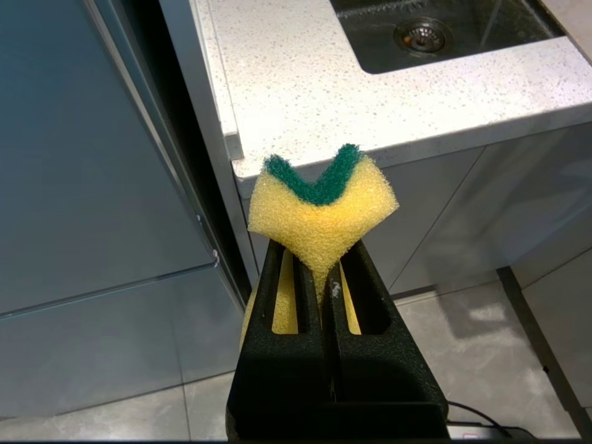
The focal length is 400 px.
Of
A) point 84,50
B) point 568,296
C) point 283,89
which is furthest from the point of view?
point 568,296

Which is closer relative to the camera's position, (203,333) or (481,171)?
(481,171)

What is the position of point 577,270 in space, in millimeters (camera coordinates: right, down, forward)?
(633, 109, 924)

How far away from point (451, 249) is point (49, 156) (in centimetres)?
72.2

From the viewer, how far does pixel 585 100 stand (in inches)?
17.74

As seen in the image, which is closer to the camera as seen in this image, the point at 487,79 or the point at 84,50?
the point at 84,50

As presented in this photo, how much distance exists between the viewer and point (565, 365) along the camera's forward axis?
1.03m

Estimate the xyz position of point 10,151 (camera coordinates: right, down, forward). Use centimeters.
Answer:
(-18.4, -4.6, 25.3)

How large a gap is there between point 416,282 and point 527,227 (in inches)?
10.32

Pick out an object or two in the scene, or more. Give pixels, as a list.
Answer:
- yellow sponge (321, 210)

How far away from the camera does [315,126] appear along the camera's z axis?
0.43m

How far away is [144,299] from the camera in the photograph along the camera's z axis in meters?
0.50

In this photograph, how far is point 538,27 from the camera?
523mm

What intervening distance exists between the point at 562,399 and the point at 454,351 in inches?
10.51

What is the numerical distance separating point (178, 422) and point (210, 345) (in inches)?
15.65

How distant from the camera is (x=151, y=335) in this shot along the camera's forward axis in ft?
2.10

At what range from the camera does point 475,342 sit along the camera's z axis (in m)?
1.05

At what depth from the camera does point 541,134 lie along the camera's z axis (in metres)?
0.48
